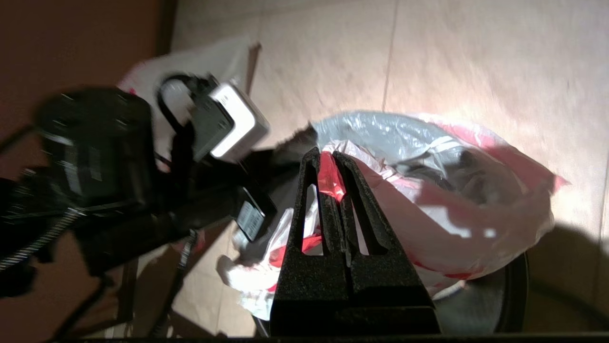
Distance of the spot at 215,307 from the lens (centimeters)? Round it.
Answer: The spot at 215,307 is at a depth of 68 centimetres.
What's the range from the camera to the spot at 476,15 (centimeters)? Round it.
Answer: The estimated depth of the spot at 476,15 from the camera is 49 centimetres.
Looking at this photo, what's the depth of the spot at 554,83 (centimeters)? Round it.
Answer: From the lens, the spot at 554,83 is about 44 centimetres away.
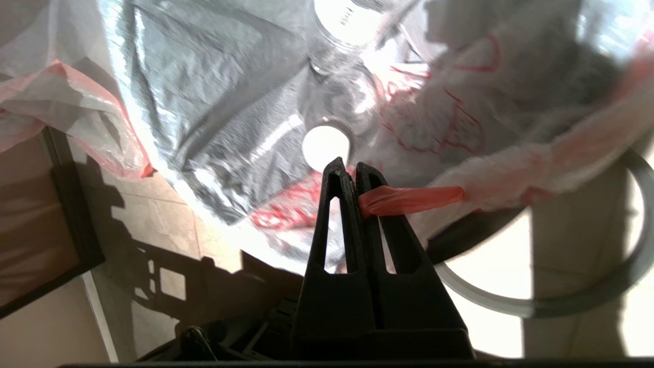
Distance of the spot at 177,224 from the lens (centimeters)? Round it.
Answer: The spot at 177,224 is at a depth of 64 centimetres.
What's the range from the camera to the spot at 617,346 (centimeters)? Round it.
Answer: The estimated depth of the spot at 617,346 from the camera is 41 centimetres.
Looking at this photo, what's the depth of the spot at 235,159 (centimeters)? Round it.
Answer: From the lens, the spot at 235,159 is about 24 centimetres away.
